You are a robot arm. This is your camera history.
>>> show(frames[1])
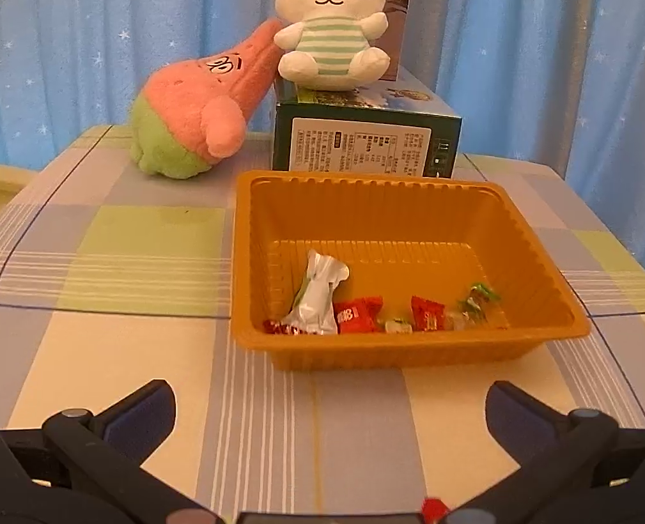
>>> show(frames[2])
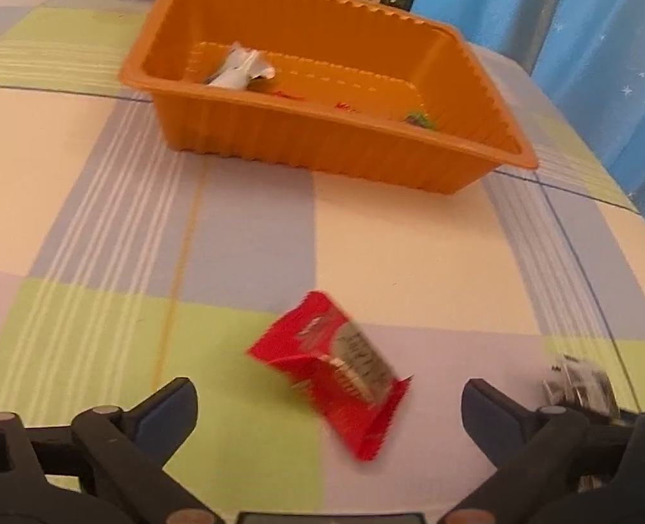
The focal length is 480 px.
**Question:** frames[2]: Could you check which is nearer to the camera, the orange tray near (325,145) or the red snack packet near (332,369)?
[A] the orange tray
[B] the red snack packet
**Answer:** B

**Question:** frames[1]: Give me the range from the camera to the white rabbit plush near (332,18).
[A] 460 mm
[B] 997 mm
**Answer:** A

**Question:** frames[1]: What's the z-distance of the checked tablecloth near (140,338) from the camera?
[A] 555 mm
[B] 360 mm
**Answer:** B

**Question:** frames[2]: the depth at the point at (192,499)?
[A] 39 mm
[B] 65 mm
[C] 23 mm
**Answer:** B

